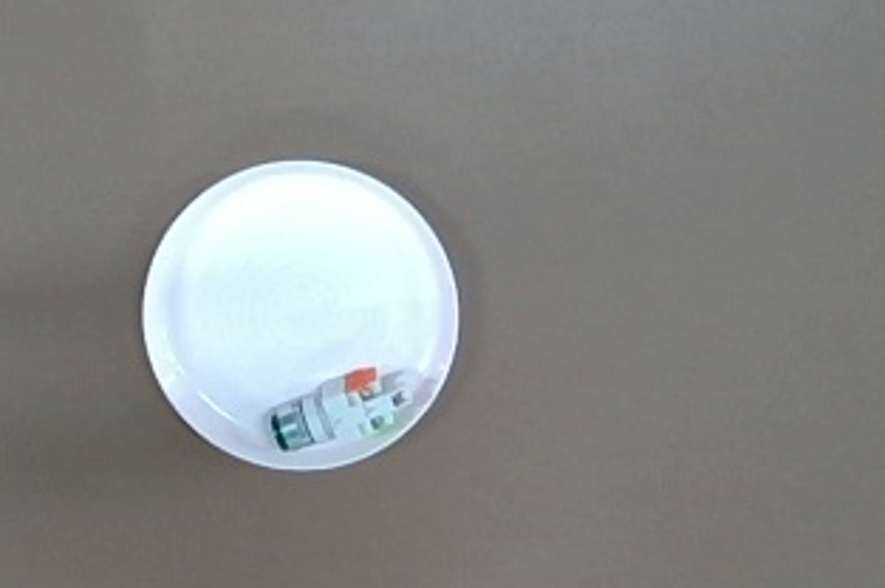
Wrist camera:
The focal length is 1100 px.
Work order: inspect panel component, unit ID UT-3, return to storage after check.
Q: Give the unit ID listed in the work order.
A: UT-3
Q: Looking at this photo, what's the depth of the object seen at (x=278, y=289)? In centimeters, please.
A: Looks like 65.4cm.
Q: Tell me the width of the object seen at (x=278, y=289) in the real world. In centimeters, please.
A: About 18.6cm.
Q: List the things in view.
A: White round plate, small push-button-like component, brown-grey surface
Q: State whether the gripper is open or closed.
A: The gripper isn't visible in the photo, so its state can't be told.
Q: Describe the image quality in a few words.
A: Slightly blurry, with the plate overexposed
